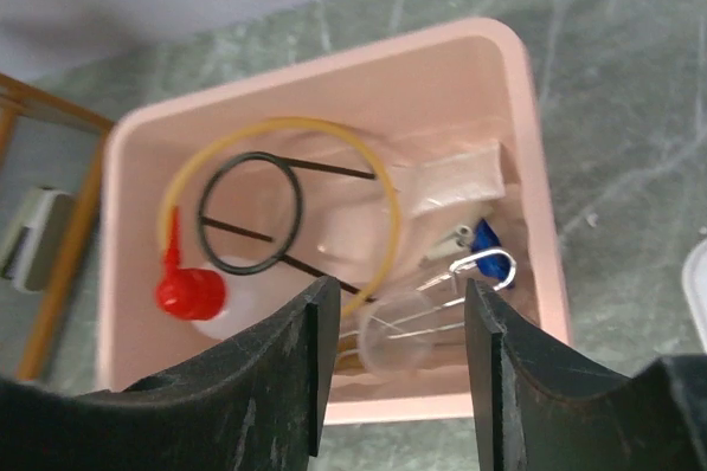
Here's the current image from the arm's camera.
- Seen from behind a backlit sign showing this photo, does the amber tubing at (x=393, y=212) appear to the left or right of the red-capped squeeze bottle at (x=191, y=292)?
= left
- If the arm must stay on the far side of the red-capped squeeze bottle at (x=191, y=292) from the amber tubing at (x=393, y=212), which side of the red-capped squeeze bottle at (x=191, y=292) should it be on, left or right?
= left
